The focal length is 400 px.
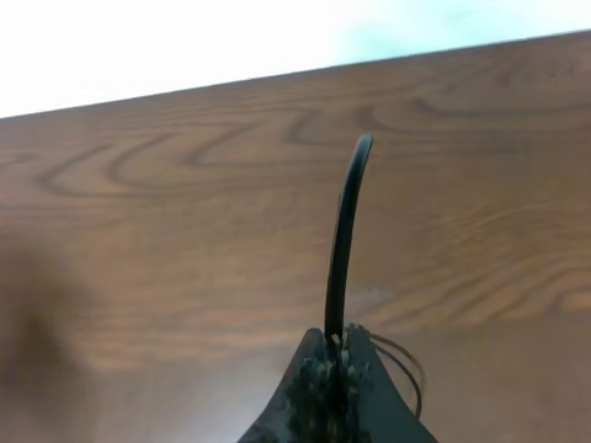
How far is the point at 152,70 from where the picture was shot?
20.18 inches

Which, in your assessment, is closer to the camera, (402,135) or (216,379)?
(216,379)

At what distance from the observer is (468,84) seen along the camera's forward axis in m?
0.502

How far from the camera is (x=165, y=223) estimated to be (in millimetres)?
513

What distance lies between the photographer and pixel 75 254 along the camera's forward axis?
519 mm

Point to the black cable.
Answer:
[342, 234]

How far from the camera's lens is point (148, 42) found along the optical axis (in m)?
0.465

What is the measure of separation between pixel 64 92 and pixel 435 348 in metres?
0.560

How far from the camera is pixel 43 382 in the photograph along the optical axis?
0.486 meters

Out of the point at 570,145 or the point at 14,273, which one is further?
the point at 14,273

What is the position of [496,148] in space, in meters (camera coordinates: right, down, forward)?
(0.251, -0.091, 0.477)

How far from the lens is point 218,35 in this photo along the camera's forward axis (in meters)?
0.462

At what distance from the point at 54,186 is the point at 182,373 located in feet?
0.981

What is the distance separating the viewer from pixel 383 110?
1.670ft

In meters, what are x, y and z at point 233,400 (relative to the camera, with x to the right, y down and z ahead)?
(-0.068, 0.200, 0.451)

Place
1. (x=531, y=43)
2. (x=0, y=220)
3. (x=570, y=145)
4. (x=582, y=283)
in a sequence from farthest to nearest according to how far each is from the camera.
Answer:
(x=0, y=220) → (x=531, y=43) → (x=570, y=145) → (x=582, y=283)

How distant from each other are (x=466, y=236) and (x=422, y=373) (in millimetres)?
163

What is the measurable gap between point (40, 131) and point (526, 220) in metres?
0.644
